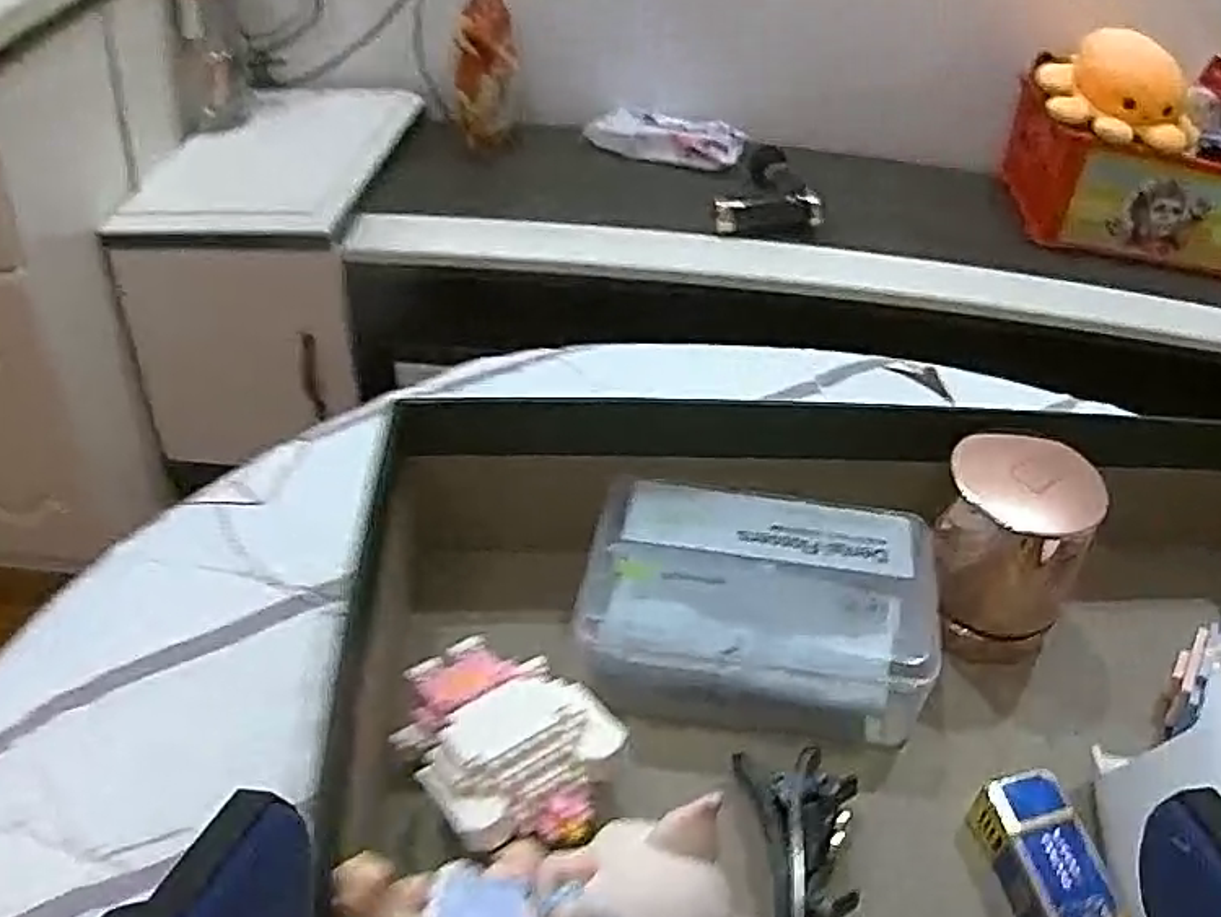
If the camera rolled a full turn around its lens axis, which side of the image would the rose-coloured metallic cup be on, right or left?

Right.

Going from the top of the image toward the bottom, which do you get to later: the rose-coloured metallic cup or the black hair clip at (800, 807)?

The black hair clip.

Drawing a vertical divider line midway between the black hair clip and the rose-coloured metallic cup, which side of it is the black hair clip on, right or left?

Left.

